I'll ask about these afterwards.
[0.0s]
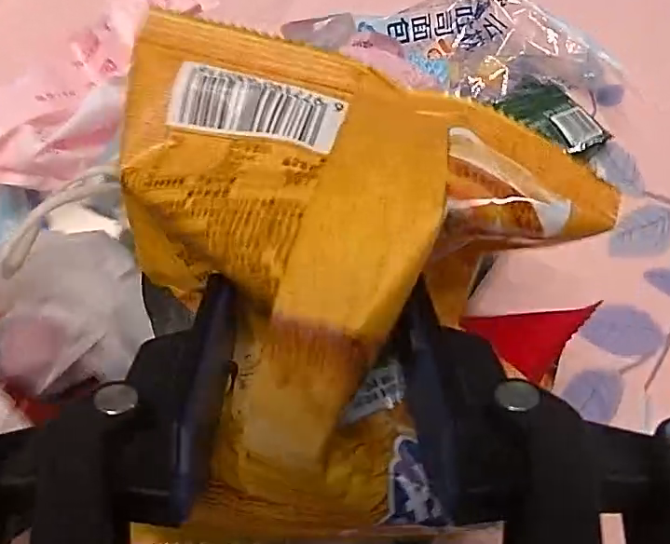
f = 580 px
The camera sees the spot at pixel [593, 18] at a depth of 304 mm.
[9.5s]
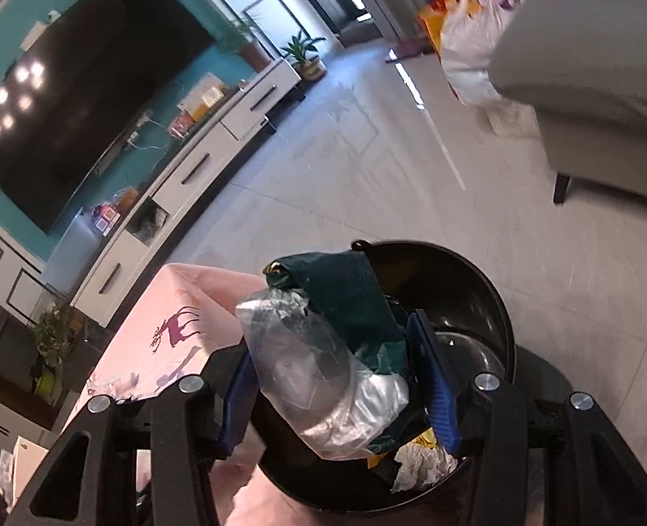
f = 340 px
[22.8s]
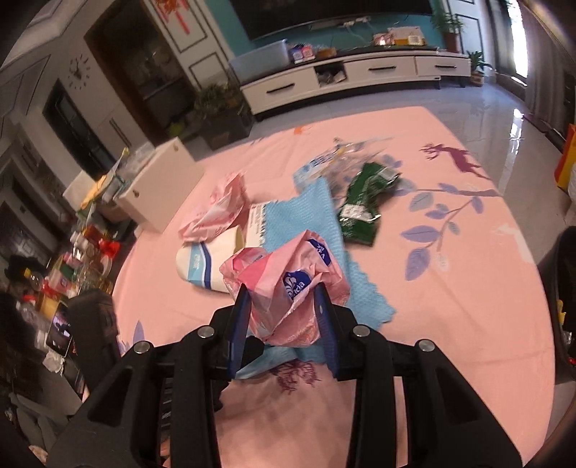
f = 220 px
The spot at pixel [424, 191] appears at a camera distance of 253 mm.
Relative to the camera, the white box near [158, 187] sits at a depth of 397 mm.
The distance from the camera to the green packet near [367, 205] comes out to 241 mm.
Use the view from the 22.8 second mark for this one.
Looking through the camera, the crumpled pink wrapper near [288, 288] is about 120 mm away.
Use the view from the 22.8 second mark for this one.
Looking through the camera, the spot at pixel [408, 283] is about 195 mm away.
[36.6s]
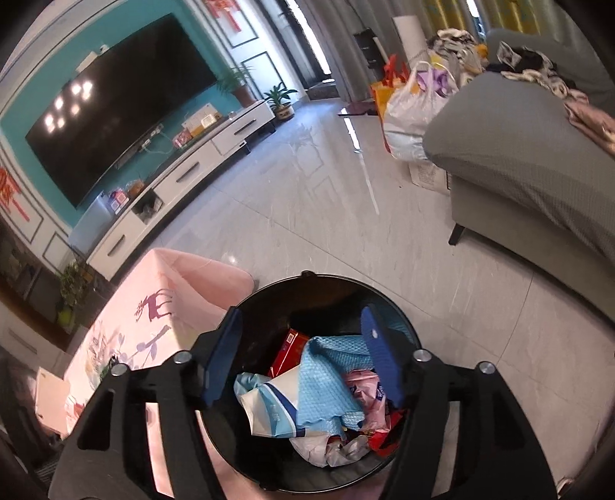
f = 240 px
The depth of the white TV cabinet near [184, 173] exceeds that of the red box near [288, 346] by 1317 mm.
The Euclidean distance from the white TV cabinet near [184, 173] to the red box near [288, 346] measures 1764 mm.
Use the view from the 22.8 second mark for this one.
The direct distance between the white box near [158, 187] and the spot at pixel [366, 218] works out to 393 mm.
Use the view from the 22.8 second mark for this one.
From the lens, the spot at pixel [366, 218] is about 233 mm away.
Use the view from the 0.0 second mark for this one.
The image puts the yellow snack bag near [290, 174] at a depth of 106 mm.
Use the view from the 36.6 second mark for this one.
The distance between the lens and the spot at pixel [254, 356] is 288 mm.
